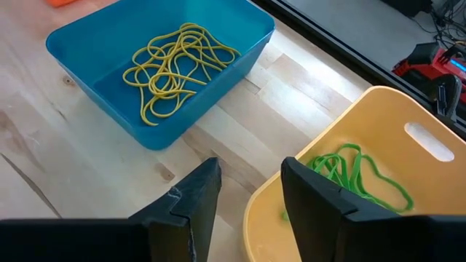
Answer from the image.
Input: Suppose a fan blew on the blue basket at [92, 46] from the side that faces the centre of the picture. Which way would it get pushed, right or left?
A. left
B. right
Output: A.
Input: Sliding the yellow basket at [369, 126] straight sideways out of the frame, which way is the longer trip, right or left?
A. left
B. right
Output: A.
